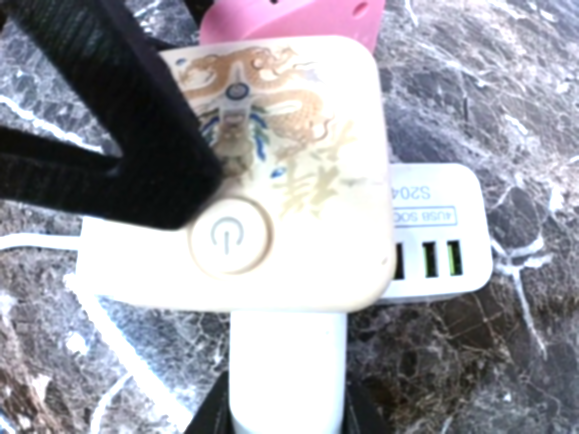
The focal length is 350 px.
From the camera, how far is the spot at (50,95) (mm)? around 193mm
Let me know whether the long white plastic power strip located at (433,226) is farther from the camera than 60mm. yes
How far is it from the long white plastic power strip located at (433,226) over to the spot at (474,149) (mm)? around 68mm
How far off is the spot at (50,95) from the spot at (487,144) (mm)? around 276mm
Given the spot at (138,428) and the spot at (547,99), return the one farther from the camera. the spot at (547,99)
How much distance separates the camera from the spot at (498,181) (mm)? around 149mm
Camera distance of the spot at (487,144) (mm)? around 155mm
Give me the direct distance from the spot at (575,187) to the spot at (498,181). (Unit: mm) around 53mm
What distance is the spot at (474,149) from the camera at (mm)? around 155mm
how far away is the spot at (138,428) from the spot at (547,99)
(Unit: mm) around 281mm
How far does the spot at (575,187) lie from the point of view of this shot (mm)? around 144mm
